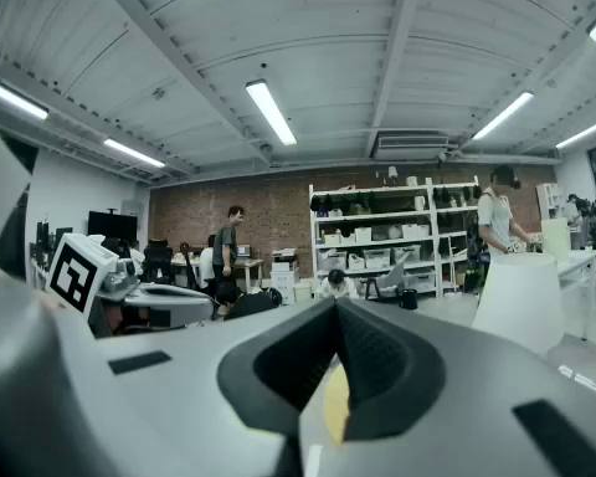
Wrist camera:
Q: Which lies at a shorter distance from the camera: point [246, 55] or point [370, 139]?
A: Point [246, 55], I think.
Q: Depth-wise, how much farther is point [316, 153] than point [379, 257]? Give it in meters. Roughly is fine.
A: About 0.9 m.
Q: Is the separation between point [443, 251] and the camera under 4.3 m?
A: Yes
